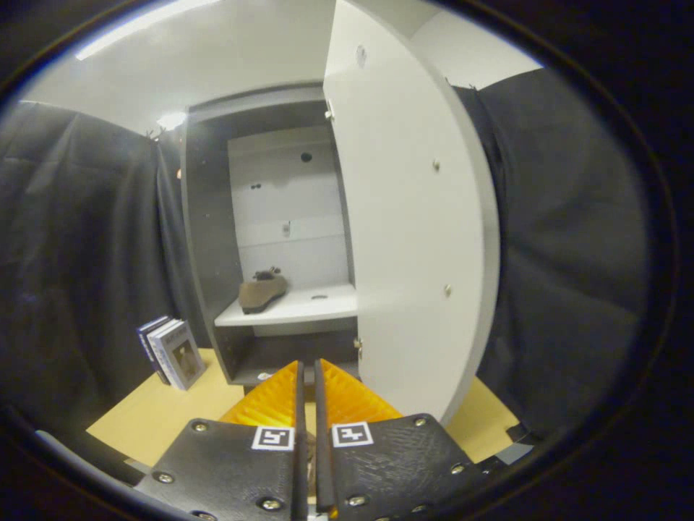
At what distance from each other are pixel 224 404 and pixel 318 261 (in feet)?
1.968

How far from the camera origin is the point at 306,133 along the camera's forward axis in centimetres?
68.1

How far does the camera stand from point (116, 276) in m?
0.609

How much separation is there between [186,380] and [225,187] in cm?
74.8

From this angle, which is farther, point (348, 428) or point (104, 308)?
point (104, 308)

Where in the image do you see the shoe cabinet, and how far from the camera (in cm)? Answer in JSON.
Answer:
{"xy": [210, 238], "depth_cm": 49.3}

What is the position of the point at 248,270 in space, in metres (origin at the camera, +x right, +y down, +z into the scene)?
(-0.318, 0.035, 0.721)

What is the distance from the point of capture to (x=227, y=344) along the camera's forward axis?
20.09 inches

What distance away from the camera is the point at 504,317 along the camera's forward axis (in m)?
0.948

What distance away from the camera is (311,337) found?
29.23 inches

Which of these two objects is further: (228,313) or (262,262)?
(262,262)

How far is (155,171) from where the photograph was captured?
2.719 ft

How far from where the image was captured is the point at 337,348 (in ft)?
2.174

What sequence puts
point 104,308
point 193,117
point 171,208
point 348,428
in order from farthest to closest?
point 171,208 > point 104,308 > point 193,117 > point 348,428

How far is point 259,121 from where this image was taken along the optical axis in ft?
1.699

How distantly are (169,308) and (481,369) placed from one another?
1680 millimetres

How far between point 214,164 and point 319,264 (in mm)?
477

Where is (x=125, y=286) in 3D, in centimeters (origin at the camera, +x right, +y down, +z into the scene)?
(-89.3, 11.2, 64.7)
